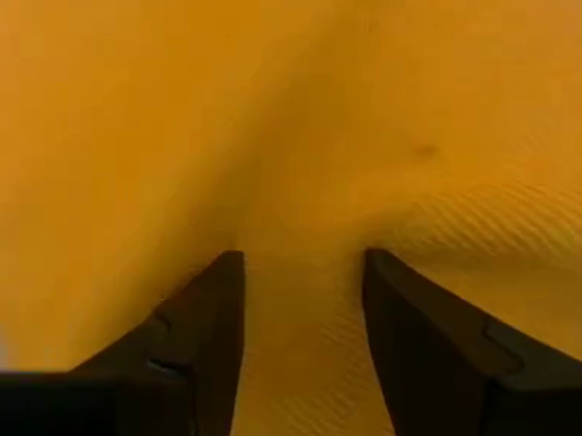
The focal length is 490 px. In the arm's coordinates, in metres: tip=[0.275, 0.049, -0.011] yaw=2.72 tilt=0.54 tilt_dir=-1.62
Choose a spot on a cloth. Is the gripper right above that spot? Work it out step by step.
Cloth: at (137, 92)
Where the gripper would land: (311, 269)
Offset right in the image ~ -0.041 m
Offset up in the image ~ 0.042 m
Image right, in the arm's axes = (cos(yaw), sin(yaw)) = (cos(2.72), sin(2.72)) = (-0.912, 0.409)
Image up, in the arm's axes = (-sin(yaw), cos(yaw)) = (-0.409, -0.912)
Move = offset right * image right + offset up * image up = -0.041 * (-0.912, 0.409) + 0.042 * (-0.409, -0.912) = (0.020, -0.055) m
Goal = tip + move = (0.275, 0.049) + (0.020, -0.055) = (0.295, -0.006) m
Distance to move = sqrt(0.020**2 + (-0.055)**2) = 0.059 m
Lined up (within 0.02 m)? 0.059 >= 0.02, so no
